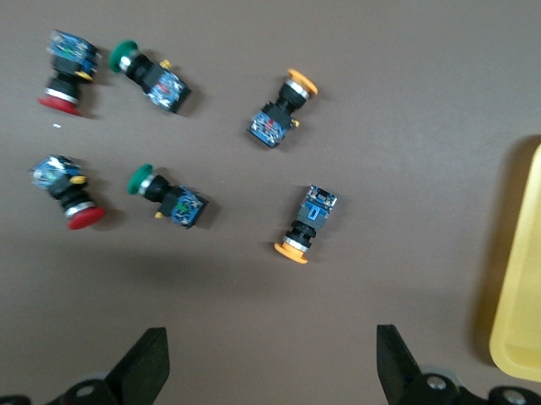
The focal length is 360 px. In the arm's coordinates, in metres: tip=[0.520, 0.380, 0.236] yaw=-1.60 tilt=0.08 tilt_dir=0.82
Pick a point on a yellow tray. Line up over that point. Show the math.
Yellow tray: pixel (539, 332)
Spot straight below the gripper: (295, 249)
Gap right in the image ≈ 0.268 m
Gap up in the image ≈ -0.103 m
Image right, in the arm's axes = (cos(yaw), sin(yaw)) = (cos(-1.60), sin(-1.60)) = (-0.029, -1.000)
Image up, in the arm's axes = (-sin(yaw), cos(yaw)) = (1.000, -0.029)
Move = gap right * image right + gap up * image up = 0.268 * (-0.029, -1.000) + (-0.103) * (1.000, -0.029) = (-0.111, -0.265) m
Target = tip + move = (0.520, 0.380) + (-0.111, -0.265) = (0.409, 0.115) m
Length of the move = sqrt((-0.111)^2 + (-0.265)^2) = 0.287 m
Already lined up (within 0.02 m)? 0.287 >= 0.02, so no
